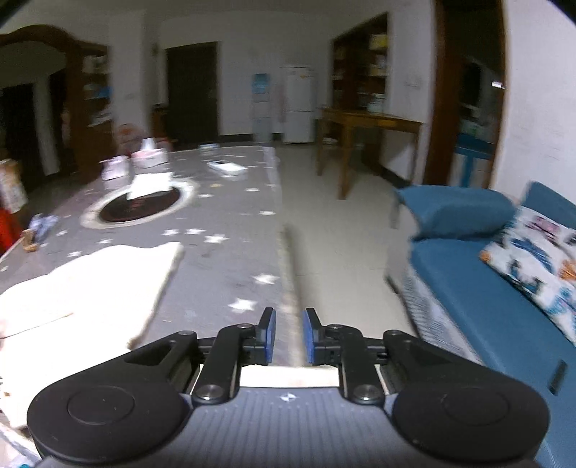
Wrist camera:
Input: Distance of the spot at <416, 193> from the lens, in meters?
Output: 1.061
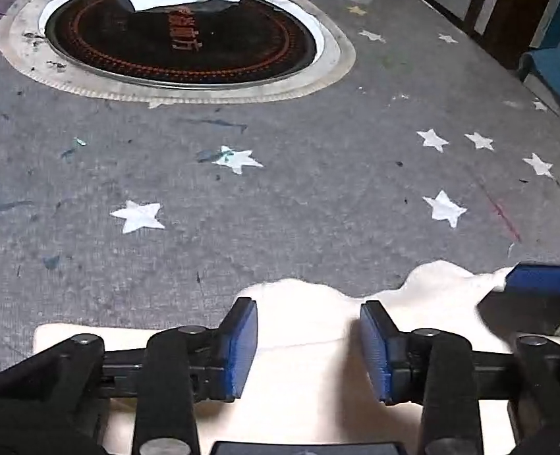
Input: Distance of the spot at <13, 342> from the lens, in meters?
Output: 0.160
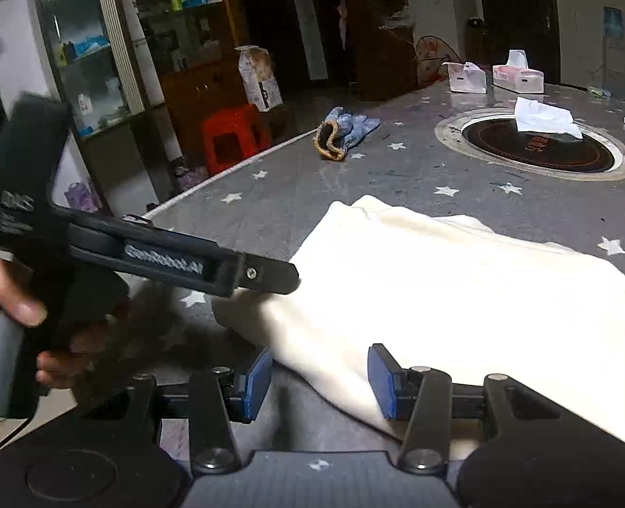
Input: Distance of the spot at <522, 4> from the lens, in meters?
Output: 3.060
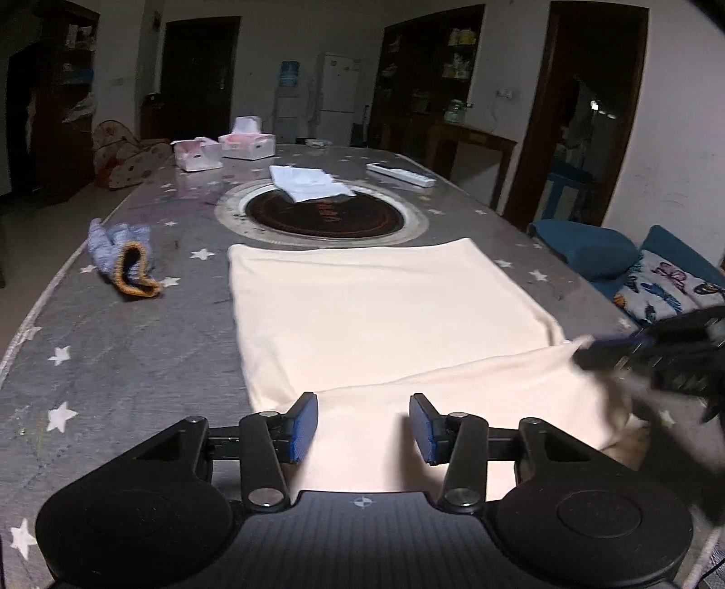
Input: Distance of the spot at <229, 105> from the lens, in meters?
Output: 3.641
